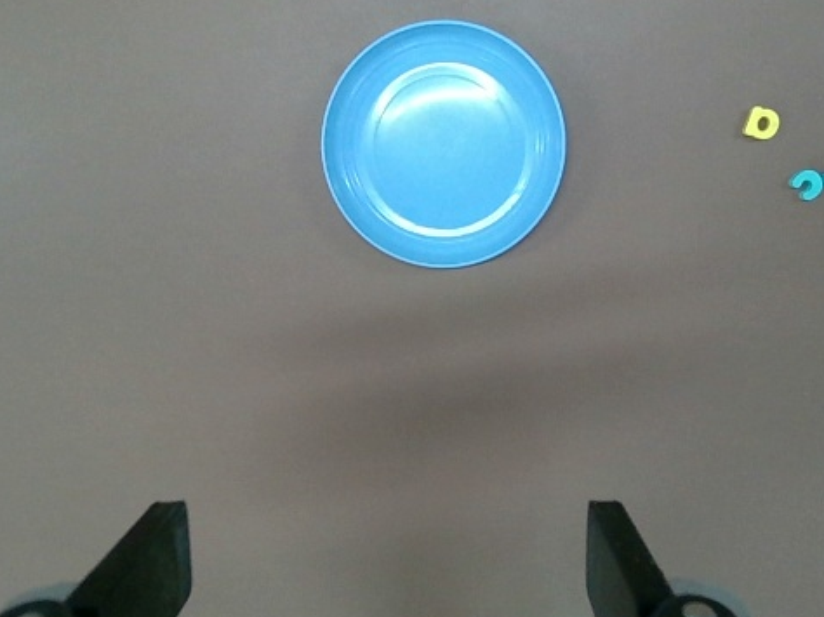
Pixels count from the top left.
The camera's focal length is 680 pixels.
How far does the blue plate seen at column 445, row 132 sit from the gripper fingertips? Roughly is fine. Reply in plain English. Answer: approx 0.43m
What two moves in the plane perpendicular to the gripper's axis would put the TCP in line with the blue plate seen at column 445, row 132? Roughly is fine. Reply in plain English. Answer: Move 0.02m right and 0.13m up.
